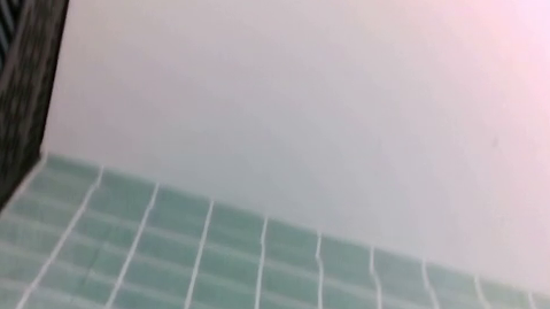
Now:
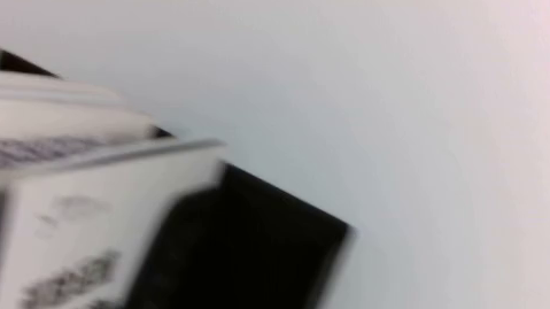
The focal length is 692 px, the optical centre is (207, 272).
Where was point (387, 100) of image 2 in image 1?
out of view
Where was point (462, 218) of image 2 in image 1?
out of view
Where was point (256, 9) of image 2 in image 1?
out of view
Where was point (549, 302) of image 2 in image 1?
out of view
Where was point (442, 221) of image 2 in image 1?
out of view
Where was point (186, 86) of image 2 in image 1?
out of view
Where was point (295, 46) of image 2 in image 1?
out of view
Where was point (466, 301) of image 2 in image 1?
out of view
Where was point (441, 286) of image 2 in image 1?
out of view
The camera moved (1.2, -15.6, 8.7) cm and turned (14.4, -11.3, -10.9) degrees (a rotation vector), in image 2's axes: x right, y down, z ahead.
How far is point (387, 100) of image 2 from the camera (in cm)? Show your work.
In image 1: out of view, so can't triangulate
Depth: about 37.1 cm
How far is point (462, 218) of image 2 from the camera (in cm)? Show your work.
In image 1: out of view, so can't triangulate
Depth: about 37.3 cm
